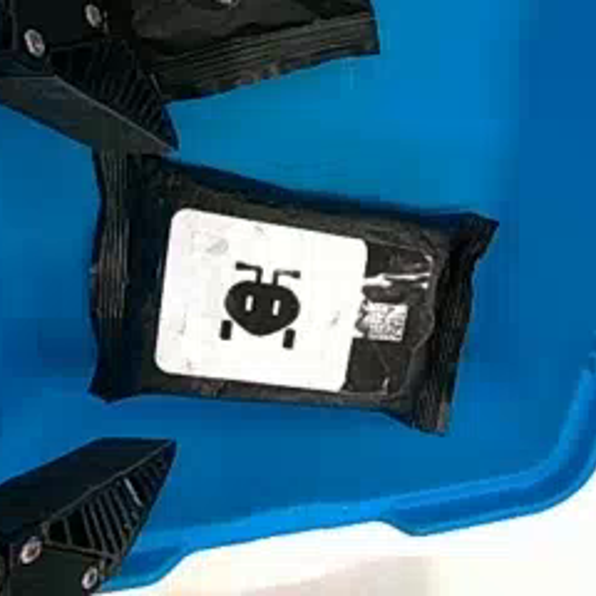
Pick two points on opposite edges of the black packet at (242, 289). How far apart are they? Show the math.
Physical size ≈ 13.9 cm
Edge pixels: (91, 275), (470, 311)
Size in pixels = √((470 - 91)² + (311 - 275)²) = 381 px
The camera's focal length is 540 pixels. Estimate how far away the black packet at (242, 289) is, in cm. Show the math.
Distance from the camera = focal length × physical size / size in pixels = 540 × 13.9 / 381 = 19.7 cm
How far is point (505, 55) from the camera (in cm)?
19.6
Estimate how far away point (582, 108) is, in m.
0.177
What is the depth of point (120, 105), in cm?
13.9
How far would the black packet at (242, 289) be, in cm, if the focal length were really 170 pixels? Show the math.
Distance from the camera = focal length × physical size / size in pixels = 170 × 13.9 / 381 = 6.2 cm
